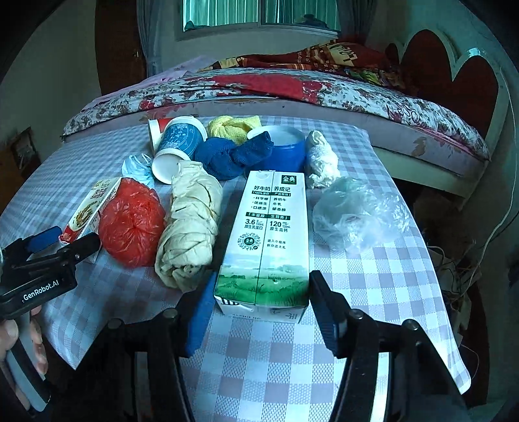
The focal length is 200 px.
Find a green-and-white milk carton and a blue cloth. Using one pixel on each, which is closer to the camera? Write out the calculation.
Green-and-white milk carton: pixel (269, 240), depth: about 12.2 cm
Blue cloth: pixel (230, 155), depth: about 21.0 cm
Comparison: 12.2 < 21.0
Answer: green-and-white milk carton
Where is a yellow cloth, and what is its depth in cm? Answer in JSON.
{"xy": [233, 127], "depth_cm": 28.2}
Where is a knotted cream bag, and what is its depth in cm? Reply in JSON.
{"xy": [191, 223], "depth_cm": 12.9}
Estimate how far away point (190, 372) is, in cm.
10.0
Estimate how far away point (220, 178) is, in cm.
23.5
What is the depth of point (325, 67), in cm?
95.8
